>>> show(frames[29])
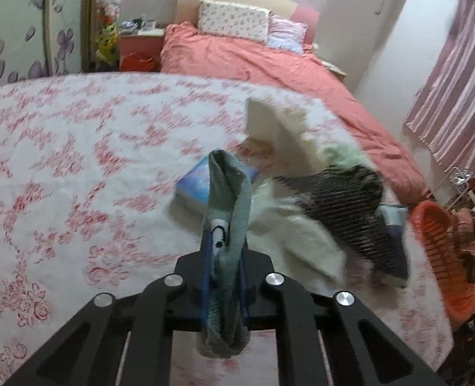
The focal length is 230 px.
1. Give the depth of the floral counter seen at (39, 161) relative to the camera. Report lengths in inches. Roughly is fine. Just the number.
7
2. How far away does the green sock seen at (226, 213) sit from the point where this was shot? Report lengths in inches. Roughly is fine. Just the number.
5
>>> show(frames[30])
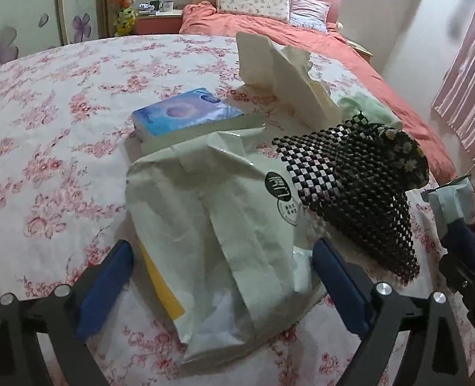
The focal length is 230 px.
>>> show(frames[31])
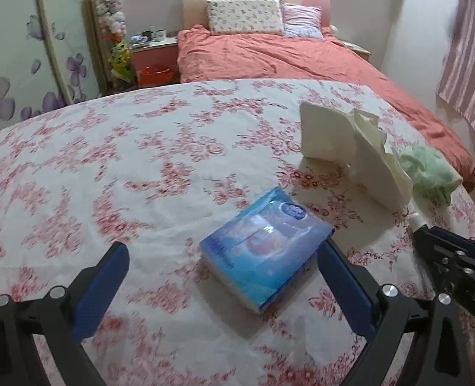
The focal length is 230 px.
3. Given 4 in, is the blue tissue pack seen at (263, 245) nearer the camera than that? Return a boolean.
False
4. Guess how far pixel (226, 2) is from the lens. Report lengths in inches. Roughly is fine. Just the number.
55
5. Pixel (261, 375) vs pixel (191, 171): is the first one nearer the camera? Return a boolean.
True
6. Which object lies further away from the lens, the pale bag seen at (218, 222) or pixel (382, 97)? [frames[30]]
pixel (382, 97)
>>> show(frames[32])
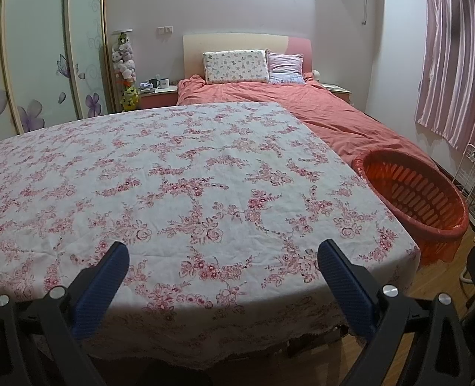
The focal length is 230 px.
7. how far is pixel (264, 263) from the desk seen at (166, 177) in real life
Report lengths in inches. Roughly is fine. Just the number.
7
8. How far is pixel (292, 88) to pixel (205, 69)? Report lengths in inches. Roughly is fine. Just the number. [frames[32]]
35
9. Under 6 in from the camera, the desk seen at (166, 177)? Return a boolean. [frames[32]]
False
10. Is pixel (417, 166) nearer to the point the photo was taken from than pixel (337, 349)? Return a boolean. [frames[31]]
False
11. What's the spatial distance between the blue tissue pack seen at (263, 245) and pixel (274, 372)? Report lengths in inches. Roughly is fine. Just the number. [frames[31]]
3
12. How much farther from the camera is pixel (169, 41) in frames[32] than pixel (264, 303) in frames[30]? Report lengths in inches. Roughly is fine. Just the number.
73
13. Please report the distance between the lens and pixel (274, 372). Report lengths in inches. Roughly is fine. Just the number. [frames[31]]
4
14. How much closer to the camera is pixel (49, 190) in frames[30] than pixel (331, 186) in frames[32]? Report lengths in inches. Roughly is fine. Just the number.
7
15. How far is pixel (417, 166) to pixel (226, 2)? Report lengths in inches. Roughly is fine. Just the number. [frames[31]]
78
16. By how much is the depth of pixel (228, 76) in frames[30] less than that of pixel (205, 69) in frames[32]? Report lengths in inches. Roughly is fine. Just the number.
69
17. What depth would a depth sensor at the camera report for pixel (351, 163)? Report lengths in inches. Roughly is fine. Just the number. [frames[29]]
11
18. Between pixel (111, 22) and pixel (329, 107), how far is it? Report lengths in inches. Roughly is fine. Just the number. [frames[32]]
92
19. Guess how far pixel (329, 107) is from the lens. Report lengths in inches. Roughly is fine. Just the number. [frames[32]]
61
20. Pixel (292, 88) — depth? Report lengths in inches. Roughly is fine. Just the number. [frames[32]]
78
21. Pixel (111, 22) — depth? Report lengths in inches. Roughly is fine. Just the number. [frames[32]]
65
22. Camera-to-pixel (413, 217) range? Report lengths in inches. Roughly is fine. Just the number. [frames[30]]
7
